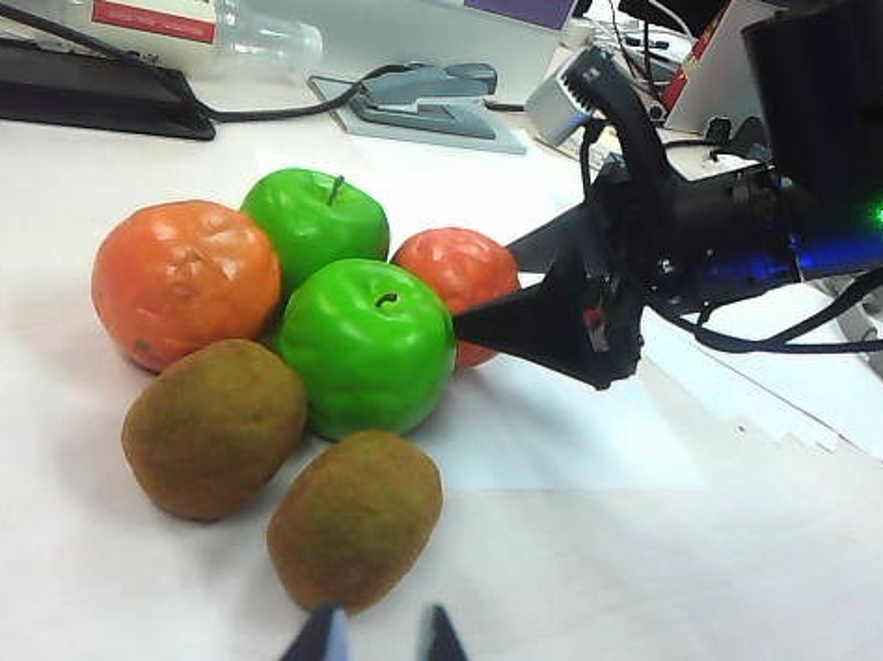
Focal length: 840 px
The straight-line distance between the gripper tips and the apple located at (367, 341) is 250 millimeters.
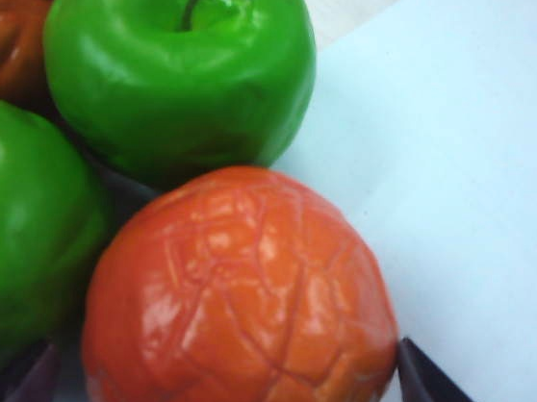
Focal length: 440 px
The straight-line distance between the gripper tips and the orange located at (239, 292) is 21 millimeters.
